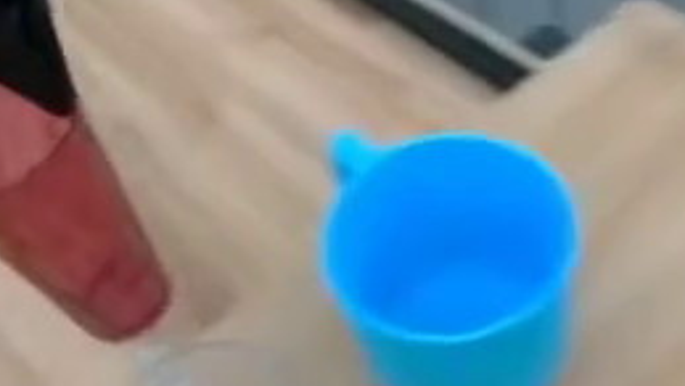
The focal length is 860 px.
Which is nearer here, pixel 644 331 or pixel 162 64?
pixel 644 331

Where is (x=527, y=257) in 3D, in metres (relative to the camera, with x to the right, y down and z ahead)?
(0.070, 0.025, 0.330)

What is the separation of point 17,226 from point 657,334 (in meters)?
0.313

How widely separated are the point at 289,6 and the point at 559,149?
0.395 meters

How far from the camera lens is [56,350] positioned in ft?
1.929

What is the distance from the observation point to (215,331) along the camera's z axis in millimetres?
395

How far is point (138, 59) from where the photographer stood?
29.84 inches

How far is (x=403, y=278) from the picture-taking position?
350mm

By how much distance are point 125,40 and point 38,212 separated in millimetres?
369

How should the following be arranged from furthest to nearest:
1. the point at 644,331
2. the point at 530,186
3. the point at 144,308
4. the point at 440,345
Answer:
the point at 144,308, the point at 644,331, the point at 530,186, the point at 440,345

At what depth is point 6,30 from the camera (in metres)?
0.407

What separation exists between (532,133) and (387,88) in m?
0.260

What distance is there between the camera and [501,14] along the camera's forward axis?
2.043m

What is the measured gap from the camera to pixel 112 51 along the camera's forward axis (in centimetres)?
77.2

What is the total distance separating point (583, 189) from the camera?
404 mm

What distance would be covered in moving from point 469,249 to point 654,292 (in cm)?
8.4

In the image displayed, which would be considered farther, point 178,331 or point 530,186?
point 178,331

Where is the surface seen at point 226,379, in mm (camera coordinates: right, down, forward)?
(-53, 84, 378)

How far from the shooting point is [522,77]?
0.645 meters

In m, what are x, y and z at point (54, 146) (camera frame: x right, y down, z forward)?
(-0.153, -0.024, 0.454)

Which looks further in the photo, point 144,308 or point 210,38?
point 210,38

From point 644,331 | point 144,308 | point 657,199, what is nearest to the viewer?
point 644,331

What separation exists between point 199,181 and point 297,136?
0.271 feet
